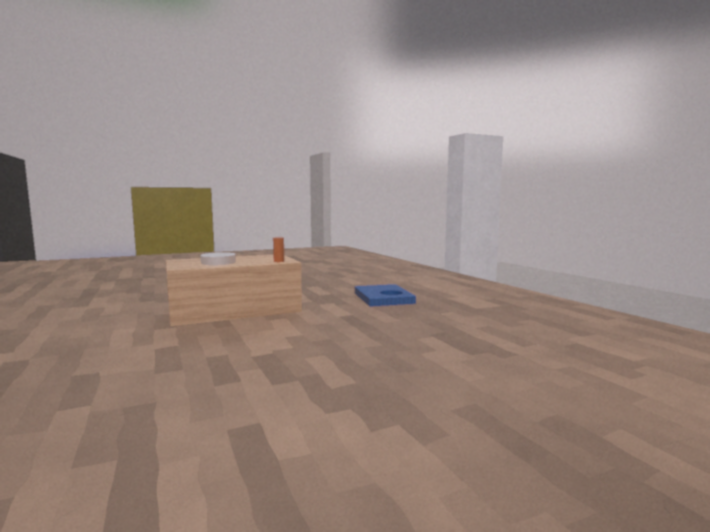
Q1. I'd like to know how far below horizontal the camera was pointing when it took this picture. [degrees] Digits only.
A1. 9

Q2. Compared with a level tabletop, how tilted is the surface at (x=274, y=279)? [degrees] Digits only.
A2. 90

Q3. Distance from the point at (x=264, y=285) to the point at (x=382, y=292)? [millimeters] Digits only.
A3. 125

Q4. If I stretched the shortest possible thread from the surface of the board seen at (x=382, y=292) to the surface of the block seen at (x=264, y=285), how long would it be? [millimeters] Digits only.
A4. 64

